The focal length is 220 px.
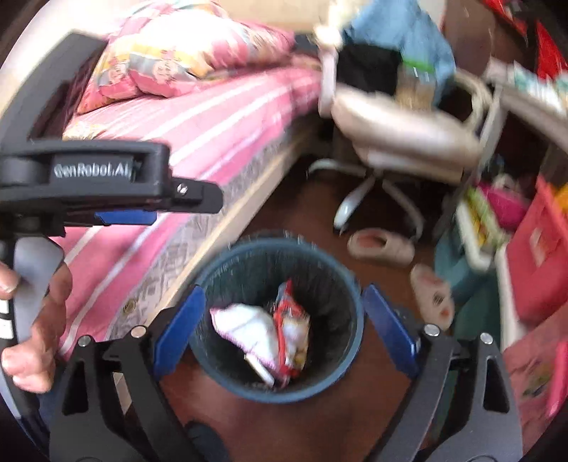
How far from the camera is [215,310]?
354 mm

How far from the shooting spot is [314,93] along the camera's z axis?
0.740m

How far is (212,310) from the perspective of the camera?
0.344 metres

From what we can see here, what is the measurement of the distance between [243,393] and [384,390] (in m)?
0.442

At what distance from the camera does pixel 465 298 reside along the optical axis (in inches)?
19.70

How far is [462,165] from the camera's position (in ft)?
1.478

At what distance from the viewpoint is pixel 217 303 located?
0.362 metres

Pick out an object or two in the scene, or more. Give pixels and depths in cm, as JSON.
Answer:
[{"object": "red snack packet", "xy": [293, 320], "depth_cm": 37.7}, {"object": "white swivel chair", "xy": [398, 132], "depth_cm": 42.4}]

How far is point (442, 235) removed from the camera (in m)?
0.697

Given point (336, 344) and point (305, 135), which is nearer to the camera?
point (336, 344)

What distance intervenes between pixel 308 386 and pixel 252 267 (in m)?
0.233

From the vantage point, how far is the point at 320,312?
415 millimetres

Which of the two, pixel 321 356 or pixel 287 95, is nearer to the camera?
pixel 321 356

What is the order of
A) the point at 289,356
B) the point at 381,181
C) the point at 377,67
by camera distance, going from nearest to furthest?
the point at 289,356 < the point at 377,67 < the point at 381,181

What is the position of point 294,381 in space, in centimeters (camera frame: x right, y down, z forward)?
(1.4, 24.3, 28.4)

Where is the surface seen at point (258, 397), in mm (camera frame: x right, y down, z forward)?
(-34, 210, 212)

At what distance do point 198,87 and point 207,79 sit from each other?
0.044 meters

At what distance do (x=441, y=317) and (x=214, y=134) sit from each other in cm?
78.9
